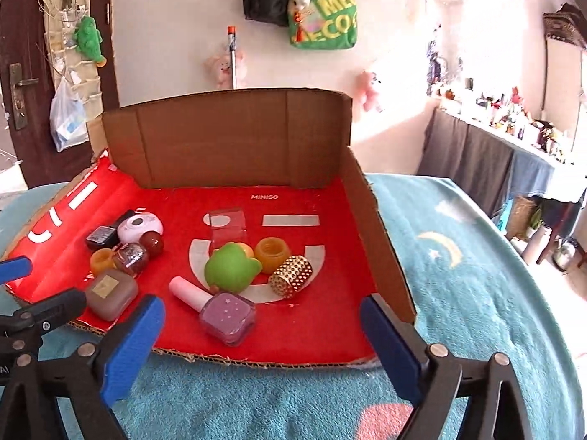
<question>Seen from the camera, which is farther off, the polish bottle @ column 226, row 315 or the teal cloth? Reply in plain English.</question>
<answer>Of the polish bottle @ column 226, row 315 and the teal cloth, the more remote from the camera is the polish bottle.</answer>
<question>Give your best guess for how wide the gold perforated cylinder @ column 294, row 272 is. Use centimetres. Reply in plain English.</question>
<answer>The gold perforated cylinder @ column 294, row 272 is approximately 2.6 cm in width.</answer>
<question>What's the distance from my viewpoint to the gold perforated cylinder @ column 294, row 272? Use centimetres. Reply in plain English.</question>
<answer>The gold perforated cylinder @ column 294, row 272 is at a depth of 20.2 cm.</answer>
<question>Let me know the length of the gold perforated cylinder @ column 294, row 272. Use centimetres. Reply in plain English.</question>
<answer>Taking its longest dimension, the gold perforated cylinder @ column 294, row 272 measures about 3.8 cm.</answer>
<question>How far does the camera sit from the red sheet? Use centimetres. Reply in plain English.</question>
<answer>Along the camera's viewing axis, the red sheet is 18.3 cm out.</answer>
